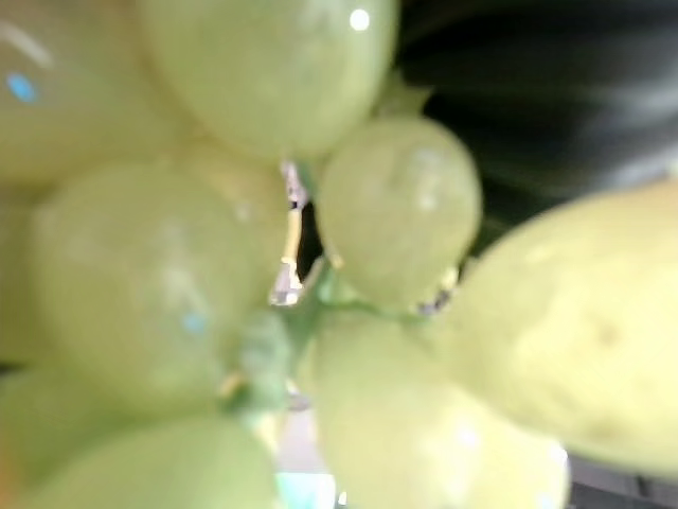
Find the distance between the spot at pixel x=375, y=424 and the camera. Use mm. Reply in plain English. The depth is 56 millimetres.
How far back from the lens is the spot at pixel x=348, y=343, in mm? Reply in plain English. The spot at pixel x=348, y=343 sits about 78 millimetres away.
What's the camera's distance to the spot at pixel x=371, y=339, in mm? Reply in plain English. Maybe 78 millimetres.
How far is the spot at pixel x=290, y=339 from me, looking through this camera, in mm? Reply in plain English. Roughly 72 millimetres.
